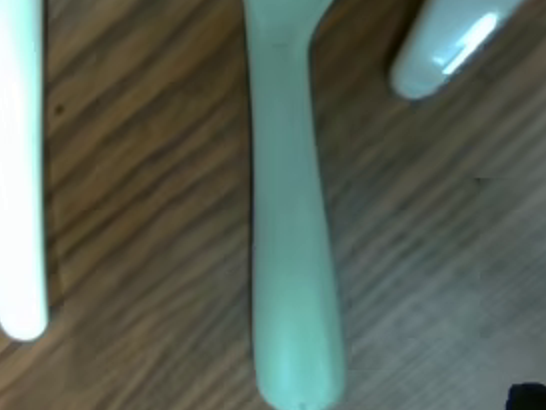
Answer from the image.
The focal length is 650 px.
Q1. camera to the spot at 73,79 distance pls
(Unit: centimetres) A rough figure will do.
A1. 14 centimetres

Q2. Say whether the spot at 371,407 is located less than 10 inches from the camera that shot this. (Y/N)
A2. Y

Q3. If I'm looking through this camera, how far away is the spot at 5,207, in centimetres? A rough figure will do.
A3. 15 centimetres

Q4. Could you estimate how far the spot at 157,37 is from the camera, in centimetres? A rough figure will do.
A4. 14 centimetres

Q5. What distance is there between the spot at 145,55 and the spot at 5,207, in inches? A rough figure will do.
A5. 2 inches

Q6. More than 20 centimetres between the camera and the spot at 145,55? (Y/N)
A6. N

